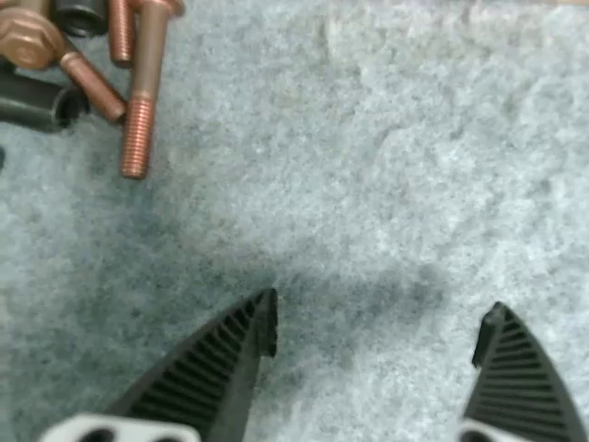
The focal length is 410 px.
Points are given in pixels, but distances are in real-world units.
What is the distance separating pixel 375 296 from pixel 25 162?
5.16 inches

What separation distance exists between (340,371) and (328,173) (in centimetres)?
6.5

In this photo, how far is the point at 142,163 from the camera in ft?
0.461

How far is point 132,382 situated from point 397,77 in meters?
0.136

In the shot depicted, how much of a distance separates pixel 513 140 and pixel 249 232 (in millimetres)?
95

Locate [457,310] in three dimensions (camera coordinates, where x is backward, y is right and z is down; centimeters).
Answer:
(-13.3, 4.9, 2.8)

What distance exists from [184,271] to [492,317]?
94mm

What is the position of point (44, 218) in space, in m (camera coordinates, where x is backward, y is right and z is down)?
(-0.144, -0.090, -0.001)

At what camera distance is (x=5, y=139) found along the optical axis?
5.90 inches

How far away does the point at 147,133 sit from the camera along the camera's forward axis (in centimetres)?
14.2

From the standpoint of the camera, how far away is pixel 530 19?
150 mm

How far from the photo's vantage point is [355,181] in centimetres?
14.1

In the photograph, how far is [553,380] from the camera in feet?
0.279

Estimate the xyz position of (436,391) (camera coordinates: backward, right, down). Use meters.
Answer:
(-0.129, 0.041, 0.053)

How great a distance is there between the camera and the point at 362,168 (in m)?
0.142

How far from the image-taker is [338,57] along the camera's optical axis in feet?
0.493

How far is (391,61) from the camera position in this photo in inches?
5.88

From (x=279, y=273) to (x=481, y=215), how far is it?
70 mm
